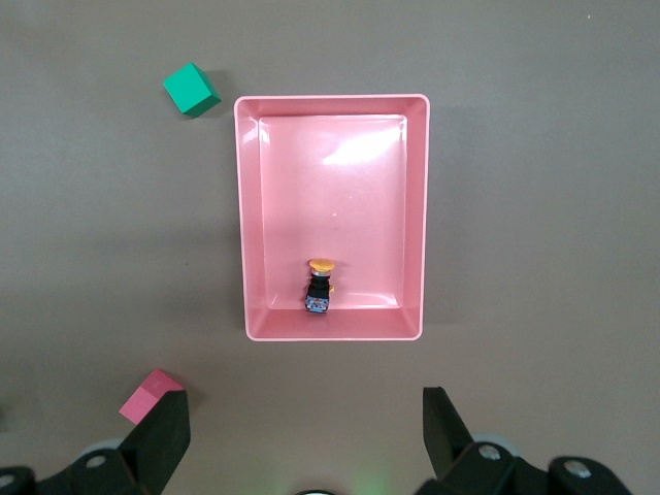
From the look of it, the point at (397, 417) is 67.7 cm from the camera.
Checking the tray seen at (331, 100) against the point at (77, 225), the one with less depth is the tray seen at (331, 100).
The vector from the tray seen at (331, 100) to the point at (106, 24) has a length of 35.2 cm.
From the viewpoint of this photo, the point at (197, 274) is 63.3 cm away.
Along the camera's viewing axis, the point at (564, 353) is 65.0 cm out.
Looking through the camera, the point at (327, 67) is about 56.9 cm away.
Of the point at (130, 387) and the point at (106, 24), the lower depth value goes to the point at (106, 24).
